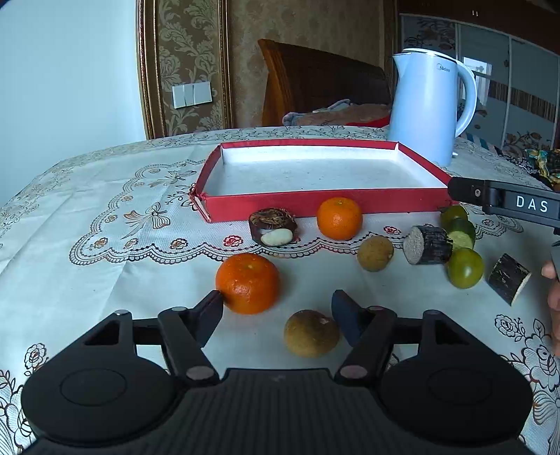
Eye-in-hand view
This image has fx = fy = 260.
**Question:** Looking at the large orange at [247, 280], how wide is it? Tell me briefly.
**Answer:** A gripper closing on the large orange at [247, 280] needs an opening of about 41 mm.

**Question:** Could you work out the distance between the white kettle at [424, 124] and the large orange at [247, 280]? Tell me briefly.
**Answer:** Straight-line distance, the white kettle at [424, 124] to the large orange at [247, 280]: 454 mm.

